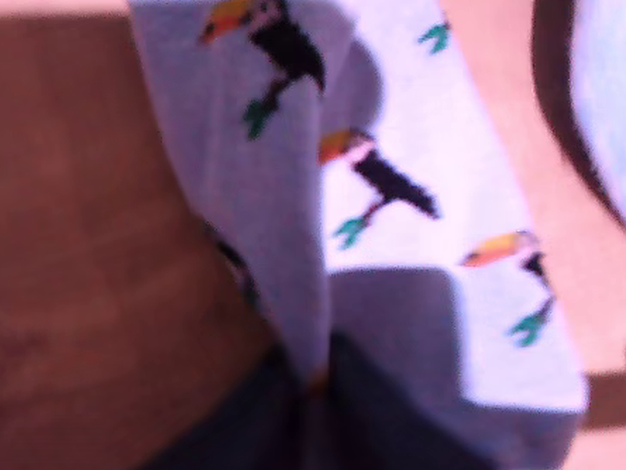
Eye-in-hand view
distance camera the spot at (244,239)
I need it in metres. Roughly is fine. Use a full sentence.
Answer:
From where the picture was taken, the spot at (244,239) is about 0.12 m away.
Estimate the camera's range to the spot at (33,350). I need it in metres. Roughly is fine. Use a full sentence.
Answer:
Relative to the camera, the spot at (33,350) sits at a depth of 0.13 m.
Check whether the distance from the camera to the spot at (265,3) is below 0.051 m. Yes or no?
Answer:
No.
